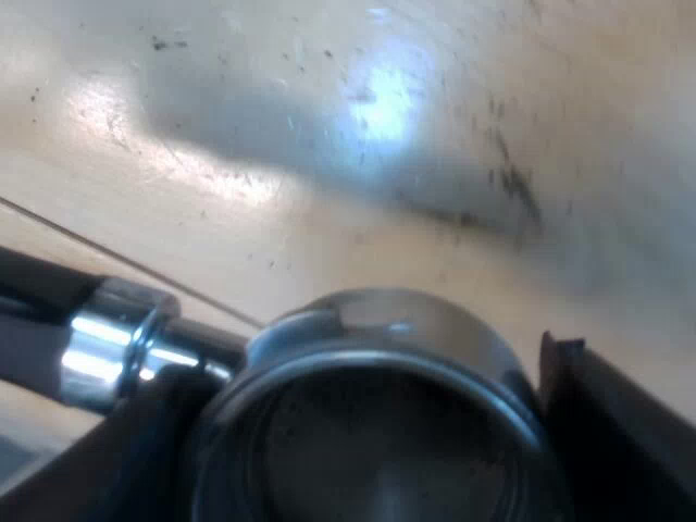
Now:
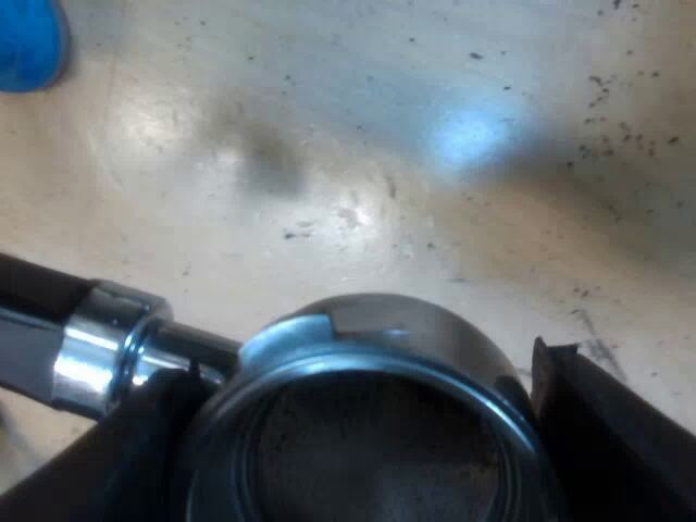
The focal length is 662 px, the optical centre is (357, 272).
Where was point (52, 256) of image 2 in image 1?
out of view
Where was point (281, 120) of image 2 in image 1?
out of view
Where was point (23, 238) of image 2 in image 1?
out of view
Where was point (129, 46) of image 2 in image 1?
out of view
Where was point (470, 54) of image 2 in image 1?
out of view
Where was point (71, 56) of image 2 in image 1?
out of view
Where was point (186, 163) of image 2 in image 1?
out of view
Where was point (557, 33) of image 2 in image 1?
out of view
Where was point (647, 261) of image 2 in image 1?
[558, 98]
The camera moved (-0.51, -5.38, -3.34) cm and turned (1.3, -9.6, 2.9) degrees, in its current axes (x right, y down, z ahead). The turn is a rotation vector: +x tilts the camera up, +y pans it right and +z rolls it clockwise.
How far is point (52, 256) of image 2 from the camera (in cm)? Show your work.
Same point in image 1: out of view, so can't triangulate
Estimated depth ≈ 32.3 cm
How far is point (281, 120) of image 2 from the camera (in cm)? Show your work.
Same point in image 1: out of view, so can't triangulate
Estimated depth ≈ 27.3 cm
